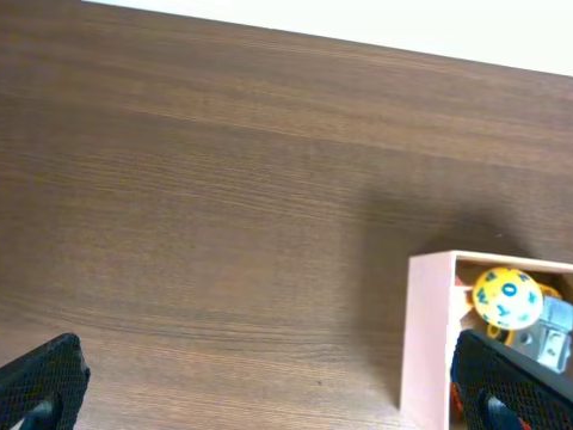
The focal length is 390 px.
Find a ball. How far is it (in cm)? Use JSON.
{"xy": [506, 294], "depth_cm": 39.6}
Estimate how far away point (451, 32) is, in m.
0.50
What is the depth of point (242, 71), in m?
0.52
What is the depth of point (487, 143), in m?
0.52
